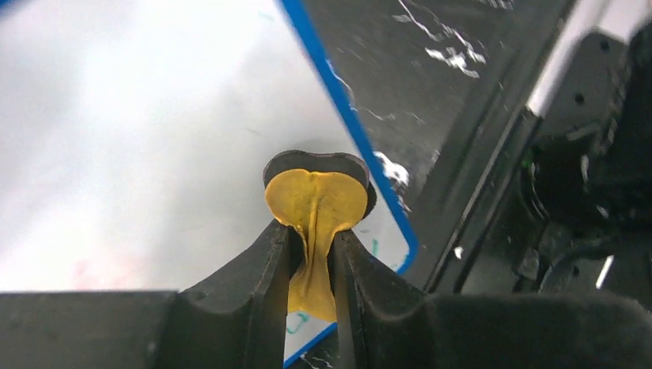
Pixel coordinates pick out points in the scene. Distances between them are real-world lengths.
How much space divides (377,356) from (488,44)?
25.4cm

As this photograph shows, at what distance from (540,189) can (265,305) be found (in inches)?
7.99

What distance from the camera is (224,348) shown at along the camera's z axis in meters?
0.051

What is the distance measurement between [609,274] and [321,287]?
202 mm

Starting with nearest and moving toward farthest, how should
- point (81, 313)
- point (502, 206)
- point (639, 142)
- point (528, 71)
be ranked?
1. point (81, 313)
2. point (639, 142)
3. point (502, 206)
4. point (528, 71)

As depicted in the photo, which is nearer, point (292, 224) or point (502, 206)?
point (292, 224)

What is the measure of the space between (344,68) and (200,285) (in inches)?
7.91

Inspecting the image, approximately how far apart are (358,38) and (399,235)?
0.134 meters

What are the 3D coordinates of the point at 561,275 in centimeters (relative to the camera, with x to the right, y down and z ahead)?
(14.4, 5.5, 23.1)

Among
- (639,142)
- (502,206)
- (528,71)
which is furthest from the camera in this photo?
(528,71)

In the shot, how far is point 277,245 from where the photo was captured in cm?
11.2

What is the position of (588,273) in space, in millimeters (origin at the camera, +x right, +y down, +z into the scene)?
(160, 54, 231)

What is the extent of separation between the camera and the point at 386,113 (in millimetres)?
248

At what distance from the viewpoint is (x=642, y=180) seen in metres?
0.120

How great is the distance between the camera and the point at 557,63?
0.834ft

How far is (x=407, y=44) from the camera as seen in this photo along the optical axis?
0.254 meters

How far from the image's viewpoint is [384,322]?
4.8cm

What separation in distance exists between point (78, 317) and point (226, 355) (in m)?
0.026

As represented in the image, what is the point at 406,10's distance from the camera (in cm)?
25.7

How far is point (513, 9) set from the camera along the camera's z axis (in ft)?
0.847

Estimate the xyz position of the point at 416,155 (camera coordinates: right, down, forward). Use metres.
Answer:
(0.058, -0.019, 0.244)

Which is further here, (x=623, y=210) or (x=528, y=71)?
(x=528, y=71)

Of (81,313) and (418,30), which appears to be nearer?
(81,313)
